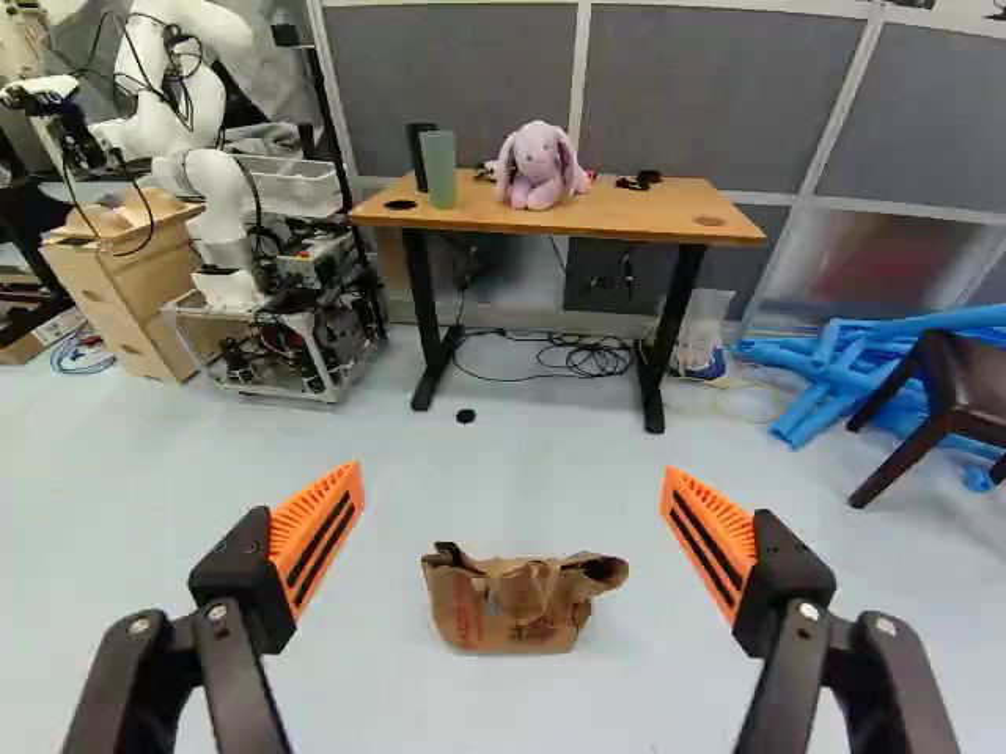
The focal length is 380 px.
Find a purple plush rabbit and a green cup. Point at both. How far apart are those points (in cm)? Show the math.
Purple plush rabbit: at (536, 165), depth ≈ 97.1 cm
Green cup: at (439, 168), depth ≈ 95.9 cm
Difference across the image ≈ 25.1 cm
Depth difference = 97.1 − 95.9 = 1.2 cm
Total distance = √(difference across the image² + depth difference²) = √(25.1² + 1.2²) = 25.1 cm
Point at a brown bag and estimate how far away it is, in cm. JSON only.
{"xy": [510, 605], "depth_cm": 73.5}
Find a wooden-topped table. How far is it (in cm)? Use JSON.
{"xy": [629, 212], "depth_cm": 102.0}
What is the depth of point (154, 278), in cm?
130.4
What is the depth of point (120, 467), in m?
1.184
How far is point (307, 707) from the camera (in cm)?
75.3
